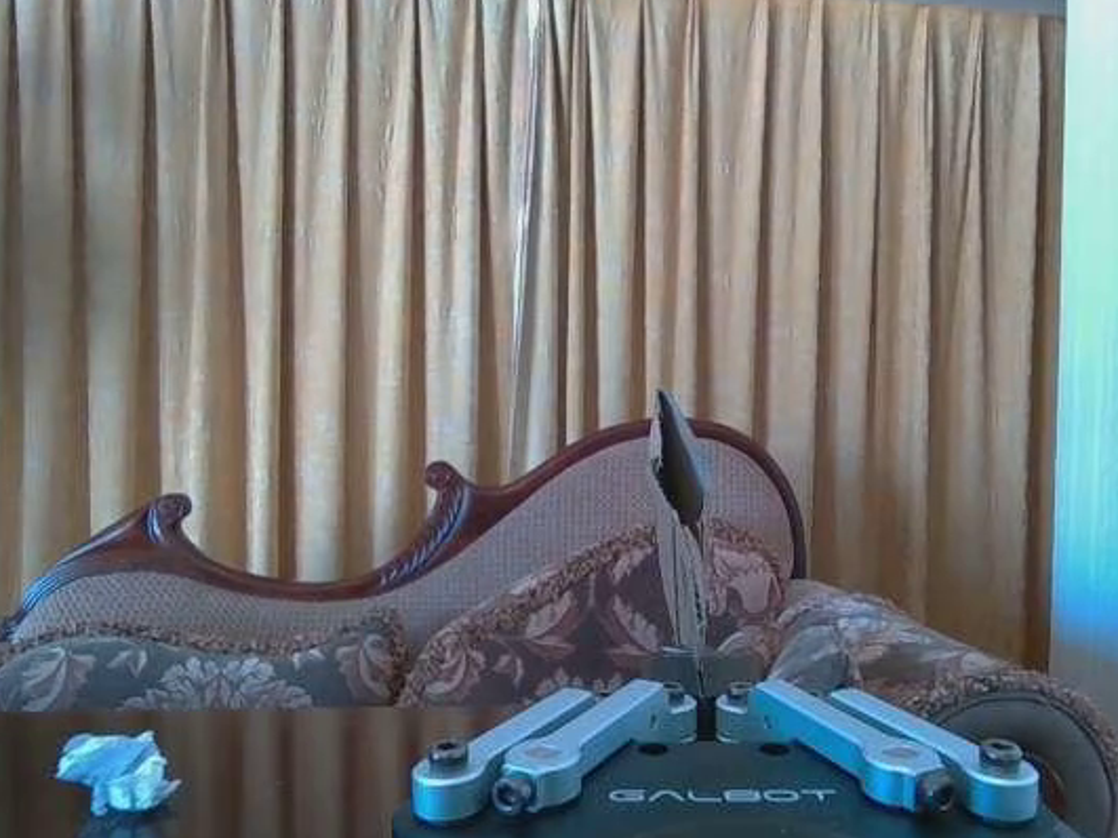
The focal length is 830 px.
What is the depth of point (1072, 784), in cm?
103.9
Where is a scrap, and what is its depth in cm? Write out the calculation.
Pixel: (116, 771)
Endpoints: (115, 736), (118, 814)
Span in the image = sqrt((118 - 115)^2 + (814 - 736)^2) = 78 px
Actual span: about 4.2 cm
Distance = focal length * actual span / span in the image = 830 * 4.2 / 78 = 44.7 cm
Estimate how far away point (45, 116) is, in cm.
213.6
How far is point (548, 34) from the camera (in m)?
2.317
